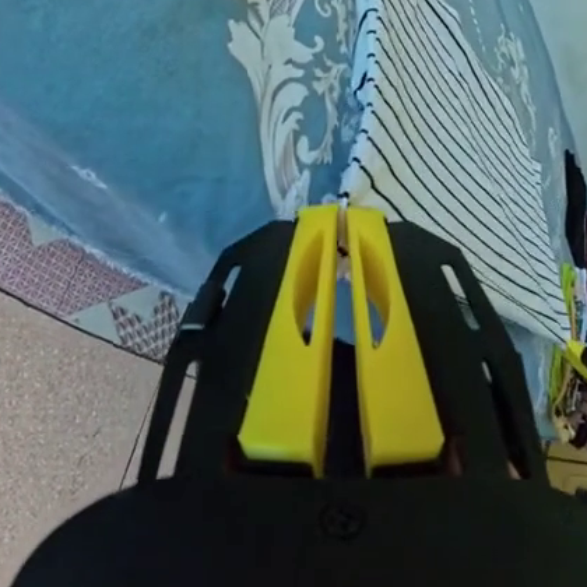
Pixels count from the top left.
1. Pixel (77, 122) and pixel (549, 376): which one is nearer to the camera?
pixel (77, 122)
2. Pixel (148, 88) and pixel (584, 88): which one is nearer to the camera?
pixel (148, 88)
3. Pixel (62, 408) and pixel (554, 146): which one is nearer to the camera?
pixel (62, 408)
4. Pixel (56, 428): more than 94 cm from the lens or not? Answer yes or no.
No.
